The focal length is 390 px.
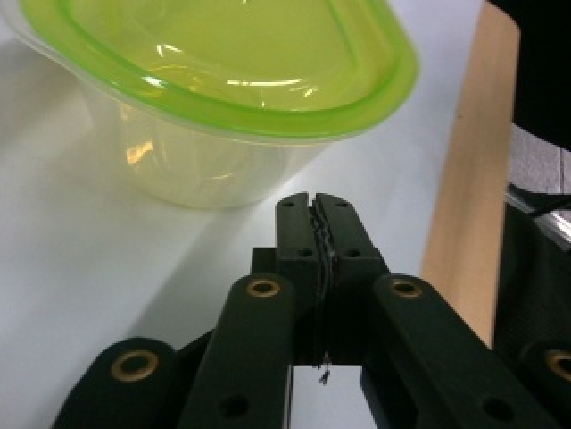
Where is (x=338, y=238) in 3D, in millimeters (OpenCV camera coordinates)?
(11, 5, 84)

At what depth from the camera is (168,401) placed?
52 mm

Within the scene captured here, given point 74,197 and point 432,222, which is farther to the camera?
point 432,222

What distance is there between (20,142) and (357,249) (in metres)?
0.118

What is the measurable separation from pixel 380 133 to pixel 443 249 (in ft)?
0.213

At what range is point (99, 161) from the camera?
0.440ft

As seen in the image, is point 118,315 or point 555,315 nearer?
point 118,315

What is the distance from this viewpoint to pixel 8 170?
12.1 centimetres

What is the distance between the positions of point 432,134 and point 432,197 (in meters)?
0.043

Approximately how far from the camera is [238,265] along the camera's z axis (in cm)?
13.4

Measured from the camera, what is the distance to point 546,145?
156.0cm

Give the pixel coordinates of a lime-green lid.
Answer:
(218,81)

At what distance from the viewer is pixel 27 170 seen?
12.3 centimetres

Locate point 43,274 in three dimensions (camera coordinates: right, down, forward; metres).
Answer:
(-0.071, 0.017, 0.110)

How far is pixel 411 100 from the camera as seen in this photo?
22.0cm

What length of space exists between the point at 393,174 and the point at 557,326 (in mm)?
139

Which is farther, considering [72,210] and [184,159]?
[184,159]

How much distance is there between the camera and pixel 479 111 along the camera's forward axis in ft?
0.874
